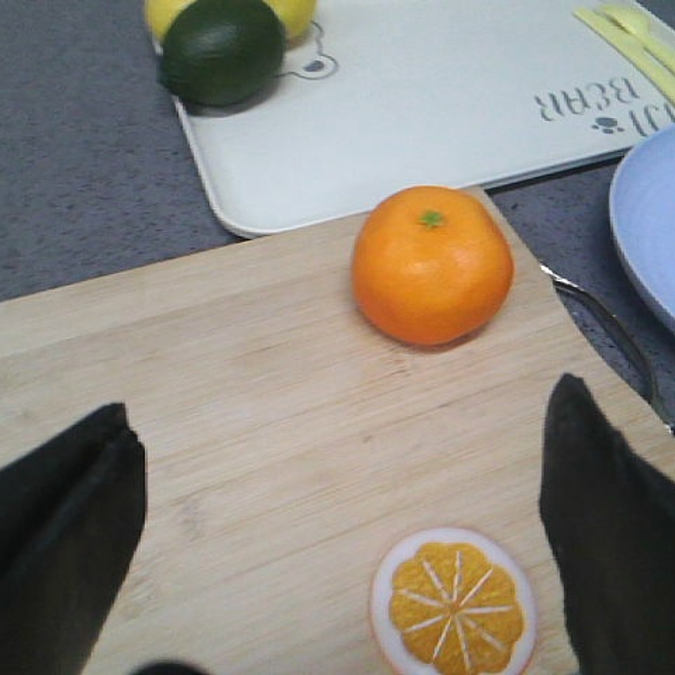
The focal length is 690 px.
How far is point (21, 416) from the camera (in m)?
0.295
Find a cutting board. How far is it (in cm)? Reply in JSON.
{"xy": [310, 439], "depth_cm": 29.2}
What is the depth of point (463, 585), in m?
0.252
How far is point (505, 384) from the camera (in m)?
0.314
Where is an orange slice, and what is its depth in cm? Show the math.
Position in the image: (450, 596)
Endpoints: (371, 601), (533, 601)
Size in pixels = 533 - 371 = 162 px
True size ~ 5.8 cm
Distance = focal length * true size / size in pixels = 690 * 5.8 / 162 = 24.7 cm
